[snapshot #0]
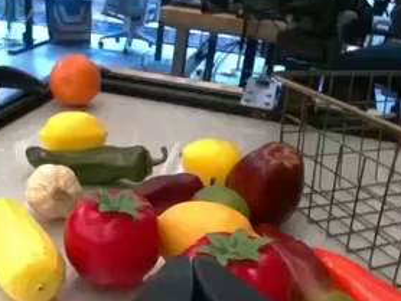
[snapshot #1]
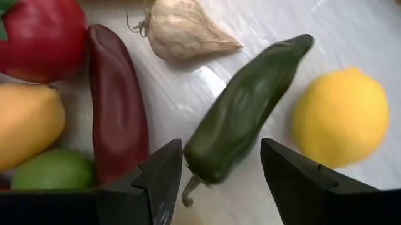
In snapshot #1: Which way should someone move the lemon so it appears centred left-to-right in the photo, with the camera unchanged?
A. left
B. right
A.
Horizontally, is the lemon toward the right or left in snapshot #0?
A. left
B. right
A.
